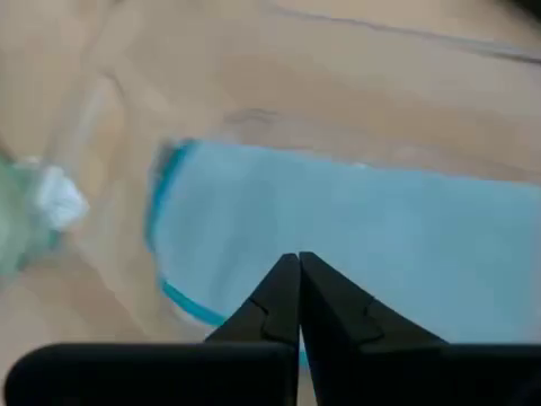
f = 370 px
Need depth of point (405, 272) from the camera.
A: 29.1 cm
B: 12.0 cm
C: 45.3 cm
D: 18.7 cm
D
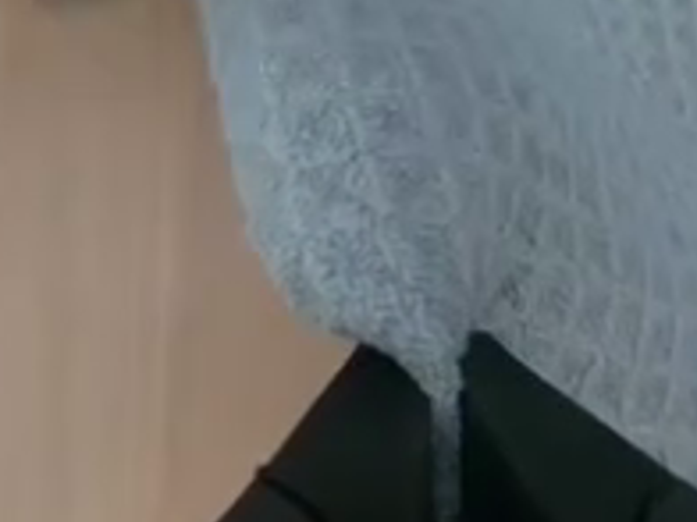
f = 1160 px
Need depth of point (577, 342) from the camera.
A: 26.2 cm
B: 18.7 cm
B
